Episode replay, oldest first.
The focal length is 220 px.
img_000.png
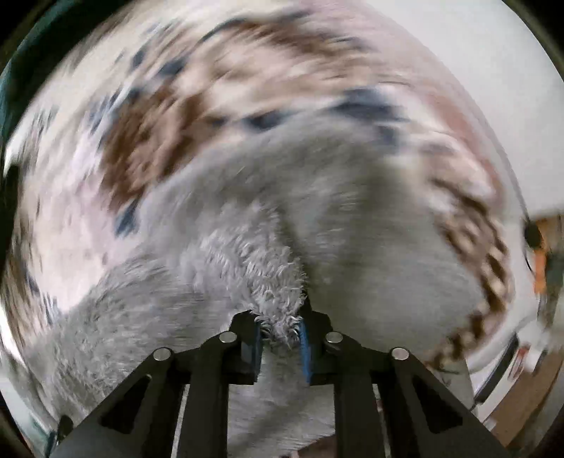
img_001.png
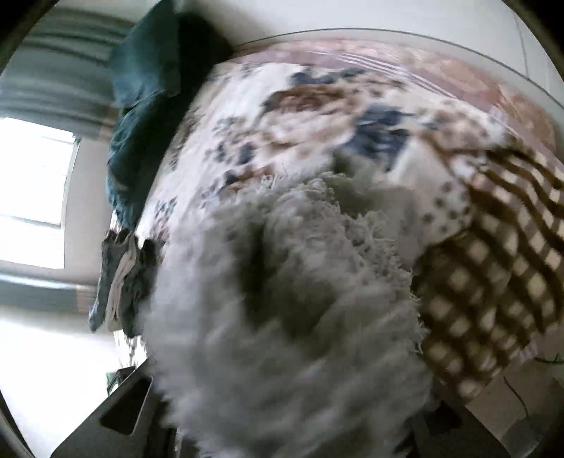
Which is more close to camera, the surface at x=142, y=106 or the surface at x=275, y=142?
The surface at x=275, y=142
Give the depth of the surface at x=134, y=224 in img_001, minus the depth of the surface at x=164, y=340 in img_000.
64.7 cm
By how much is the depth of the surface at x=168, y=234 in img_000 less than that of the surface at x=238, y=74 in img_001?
34.1 cm
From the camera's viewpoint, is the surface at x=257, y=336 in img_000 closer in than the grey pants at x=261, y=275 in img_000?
Yes
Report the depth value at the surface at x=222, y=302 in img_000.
Roughly 10.5 cm
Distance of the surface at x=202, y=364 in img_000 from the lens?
Roughly 5.9 cm
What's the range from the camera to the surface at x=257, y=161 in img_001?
Roughly 33.7 cm
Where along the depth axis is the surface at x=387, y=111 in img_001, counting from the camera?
Roughly 20.6 cm
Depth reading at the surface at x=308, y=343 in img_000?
Roughly 7.3 cm
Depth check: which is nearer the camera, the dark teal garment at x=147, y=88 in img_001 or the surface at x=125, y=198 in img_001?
The dark teal garment at x=147, y=88 in img_001
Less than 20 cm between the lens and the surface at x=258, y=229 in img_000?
Yes
